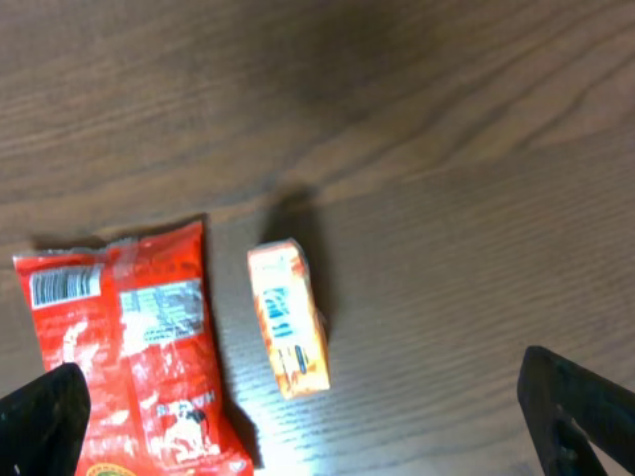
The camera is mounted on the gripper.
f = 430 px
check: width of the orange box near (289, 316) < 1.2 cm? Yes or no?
No.
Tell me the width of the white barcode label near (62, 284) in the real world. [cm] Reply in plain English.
The white barcode label near (62, 284) is roughly 1.9 cm across.
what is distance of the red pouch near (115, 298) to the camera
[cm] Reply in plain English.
The depth of the red pouch near (115, 298) is 23.2 cm.
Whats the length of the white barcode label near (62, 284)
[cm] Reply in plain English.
Tip to tip, the white barcode label near (62, 284) measures about 4.0 cm.
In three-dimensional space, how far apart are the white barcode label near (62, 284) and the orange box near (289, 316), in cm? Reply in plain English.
Straight-line distance, the white barcode label near (62, 284) to the orange box near (289, 316): 12.8 cm.
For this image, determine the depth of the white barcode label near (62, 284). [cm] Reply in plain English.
Looking through the camera, the white barcode label near (62, 284) is about 23.5 cm away.
